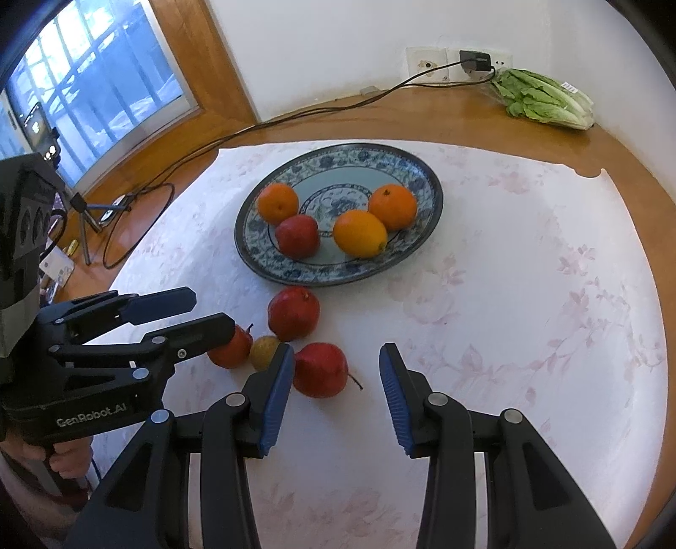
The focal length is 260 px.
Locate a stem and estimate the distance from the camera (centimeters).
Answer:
(355, 381), 14.1 centimeters

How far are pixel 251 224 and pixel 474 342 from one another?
0.199m

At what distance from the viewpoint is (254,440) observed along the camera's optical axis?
6.4cm

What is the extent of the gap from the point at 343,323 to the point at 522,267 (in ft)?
0.437

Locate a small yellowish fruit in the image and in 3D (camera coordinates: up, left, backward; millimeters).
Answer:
(262, 351), at (-39, 44, -143)

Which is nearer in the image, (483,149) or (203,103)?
(483,149)

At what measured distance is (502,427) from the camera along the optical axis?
0.060 m

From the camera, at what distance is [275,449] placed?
0.127 meters

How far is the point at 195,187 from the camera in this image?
0.330 m

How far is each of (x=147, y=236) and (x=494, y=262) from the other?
408 mm

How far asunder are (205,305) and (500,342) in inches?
8.56

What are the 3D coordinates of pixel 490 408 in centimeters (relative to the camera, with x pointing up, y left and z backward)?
(-6.8, -8.3, -11.3)

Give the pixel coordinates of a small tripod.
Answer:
[85,220]

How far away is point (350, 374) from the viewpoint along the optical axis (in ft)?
0.472

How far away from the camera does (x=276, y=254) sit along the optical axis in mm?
200

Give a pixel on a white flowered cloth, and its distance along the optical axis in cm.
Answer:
(527, 295), 14.0 cm

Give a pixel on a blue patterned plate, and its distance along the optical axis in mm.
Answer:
(338,277), 168 mm

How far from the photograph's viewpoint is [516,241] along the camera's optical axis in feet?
0.535

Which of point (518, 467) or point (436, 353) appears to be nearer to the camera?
point (518, 467)

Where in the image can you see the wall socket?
[427,63]

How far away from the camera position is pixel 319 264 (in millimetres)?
185

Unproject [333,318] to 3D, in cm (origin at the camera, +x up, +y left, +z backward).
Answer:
(-2.2, 0.4, -16.7)

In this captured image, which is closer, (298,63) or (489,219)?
(489,219)
